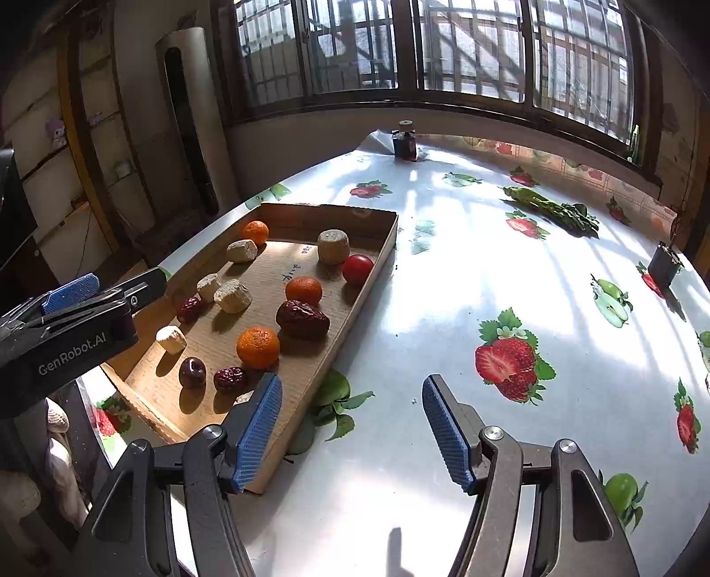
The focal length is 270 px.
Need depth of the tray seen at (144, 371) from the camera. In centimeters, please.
20.3 cm
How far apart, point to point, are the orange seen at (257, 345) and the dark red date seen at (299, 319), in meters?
0.039 m
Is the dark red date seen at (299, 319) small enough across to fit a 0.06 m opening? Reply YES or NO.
YES
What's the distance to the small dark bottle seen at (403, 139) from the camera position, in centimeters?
54.8 cm
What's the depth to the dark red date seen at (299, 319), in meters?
0.206 m
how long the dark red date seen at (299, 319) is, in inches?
1.7 in
